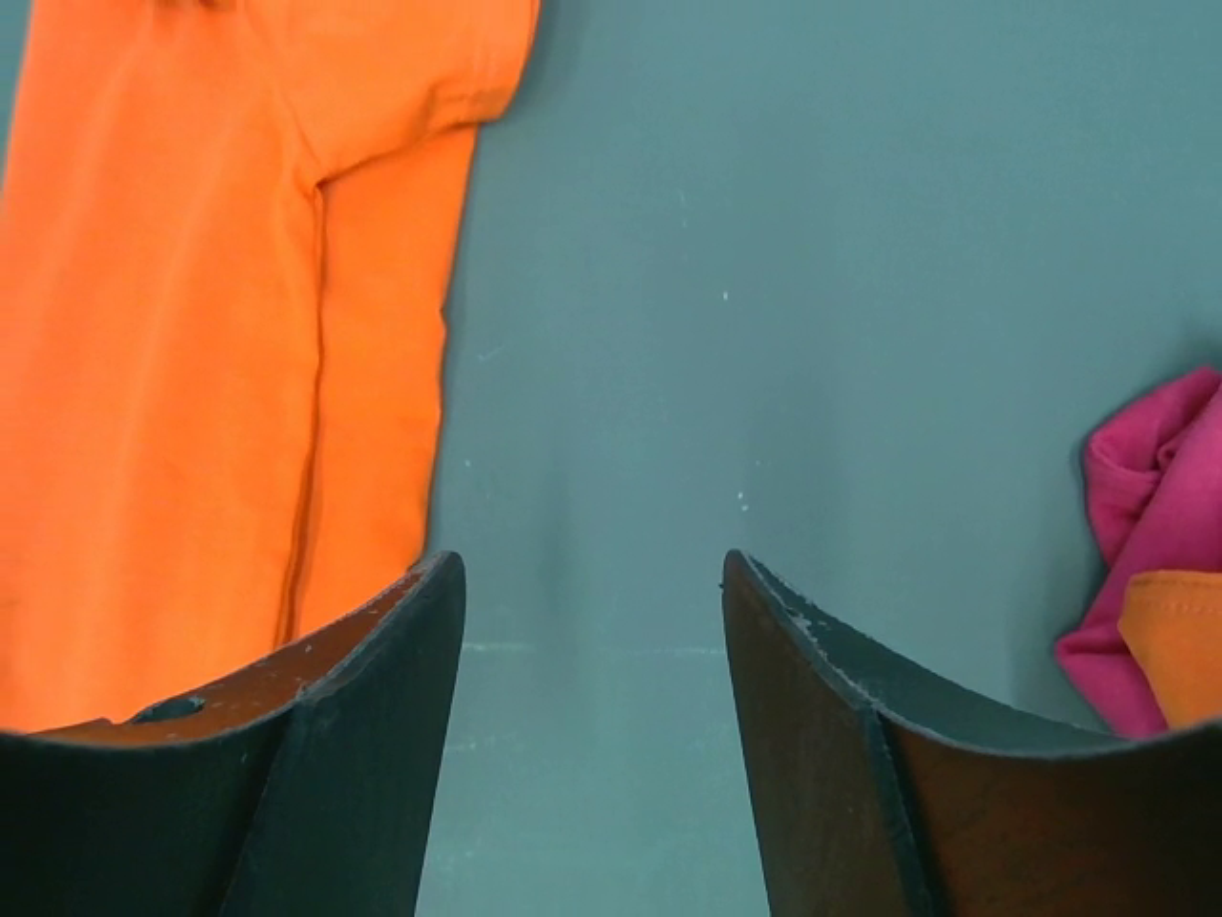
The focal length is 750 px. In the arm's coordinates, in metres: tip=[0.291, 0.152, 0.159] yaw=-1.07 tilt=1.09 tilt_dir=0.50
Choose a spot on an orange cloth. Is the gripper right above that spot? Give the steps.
Orange cloth: at (235, 180)
Where the gripper would land: (593, 596)
Offset right in the image: about -0.146 m
Offset up in the image: about 0.163 m
Image right, in the arm's axes = (cos(yaw), sin(yaw)) = (cos(-1.07), sin(-1.07)) = (0.480, -0.877)
Image up, in the arm's axes = (-sin(yaw), cos(yaw)) = (0.877, 0.480)
Move = offset right * image right + offset up * image up = -0.146 * (0.480, -0.877) + 0.163 * (0.877, 0.480) = (0.073, 0.206) m
Target = tip + move = (0.291, 0.152) + (0.073, 0.206) = (0.364, 0.358) m
Distance to move = sqrt(0.073^2 + 0.206^2) = 0.219 m
Lined up (within 0.02 m)? 0.219 >= 0.02, so no
